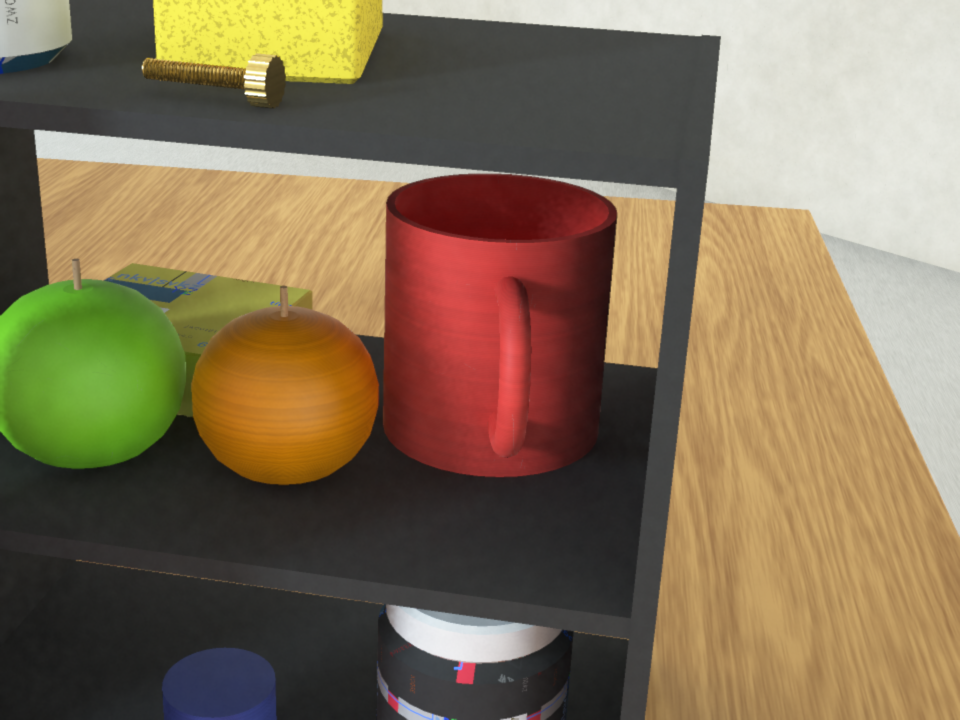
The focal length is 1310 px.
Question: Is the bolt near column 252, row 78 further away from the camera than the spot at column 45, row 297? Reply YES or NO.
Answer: NO

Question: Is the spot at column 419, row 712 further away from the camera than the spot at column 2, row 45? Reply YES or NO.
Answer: YES

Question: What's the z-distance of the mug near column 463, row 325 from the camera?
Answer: 17.3 inches

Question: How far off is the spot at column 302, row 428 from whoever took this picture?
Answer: 16.5 inches

